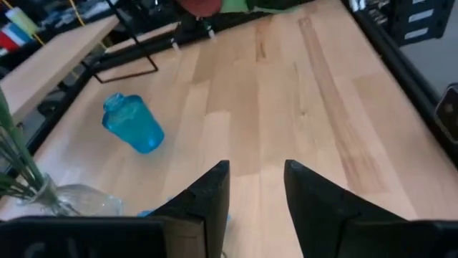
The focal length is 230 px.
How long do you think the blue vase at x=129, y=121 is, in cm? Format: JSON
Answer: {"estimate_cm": 11}
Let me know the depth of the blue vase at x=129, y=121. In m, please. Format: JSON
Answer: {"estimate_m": 0.34}
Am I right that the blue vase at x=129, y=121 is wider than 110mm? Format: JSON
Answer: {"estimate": false}
